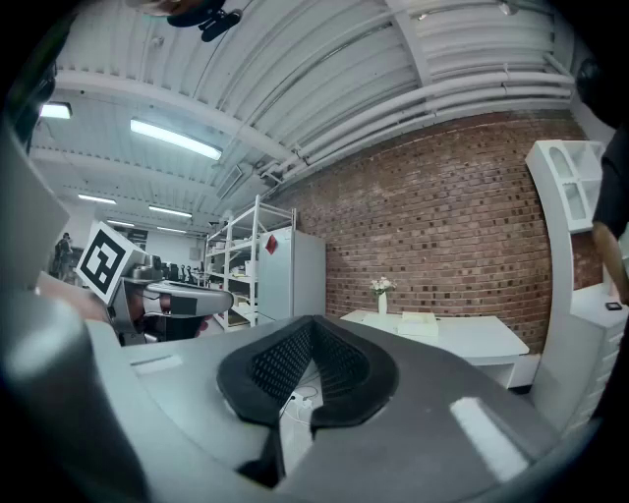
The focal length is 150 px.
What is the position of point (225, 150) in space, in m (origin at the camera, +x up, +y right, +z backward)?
(1.482, -1.364, -1.850)

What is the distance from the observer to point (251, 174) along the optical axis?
7.038ft

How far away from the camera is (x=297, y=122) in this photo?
153.0 centimetres

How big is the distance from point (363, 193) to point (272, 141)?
138.8cm

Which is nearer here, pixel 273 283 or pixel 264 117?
pixel 273 283

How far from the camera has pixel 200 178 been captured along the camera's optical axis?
7.997ft

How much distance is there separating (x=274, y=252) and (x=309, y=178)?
4.352 ft

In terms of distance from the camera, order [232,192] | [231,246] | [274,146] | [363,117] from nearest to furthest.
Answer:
[363,117], [274,146], [231,246], [232,192]

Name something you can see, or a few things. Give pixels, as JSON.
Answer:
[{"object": "desk", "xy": [473, 340]}]

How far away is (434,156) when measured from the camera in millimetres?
1036

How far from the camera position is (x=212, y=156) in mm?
1540

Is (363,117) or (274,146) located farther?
(274,146)

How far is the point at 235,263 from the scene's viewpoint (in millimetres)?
2333

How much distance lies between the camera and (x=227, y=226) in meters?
2.299

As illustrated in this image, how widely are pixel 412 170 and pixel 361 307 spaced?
4.660 ft

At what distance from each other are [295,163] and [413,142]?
1430mm

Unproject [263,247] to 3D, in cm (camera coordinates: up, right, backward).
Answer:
(0.0, -51.6, -147.4)

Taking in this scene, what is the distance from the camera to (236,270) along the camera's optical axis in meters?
2.045
